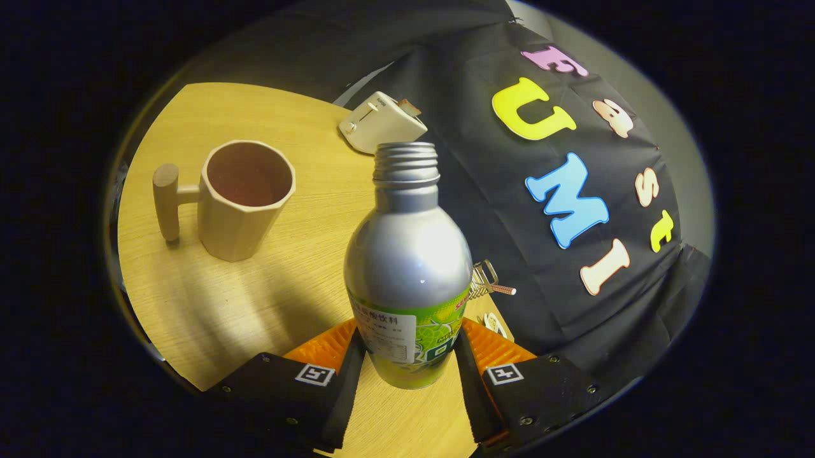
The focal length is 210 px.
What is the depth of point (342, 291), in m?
0.28
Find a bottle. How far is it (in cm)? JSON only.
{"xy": [409, 259], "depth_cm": 7.7}
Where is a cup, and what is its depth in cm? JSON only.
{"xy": [242, 193], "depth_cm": 18.2}
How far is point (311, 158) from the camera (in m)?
0.39
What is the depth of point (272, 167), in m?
0.17
